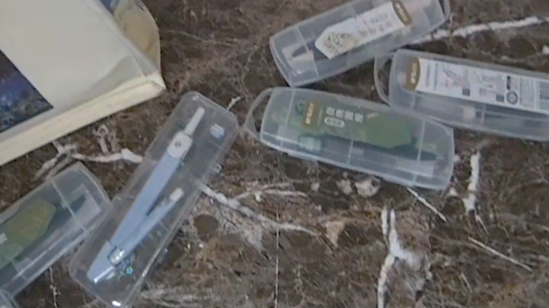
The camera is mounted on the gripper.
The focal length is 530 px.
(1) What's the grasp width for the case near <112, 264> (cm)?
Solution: 4.4
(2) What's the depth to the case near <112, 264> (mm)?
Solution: 333
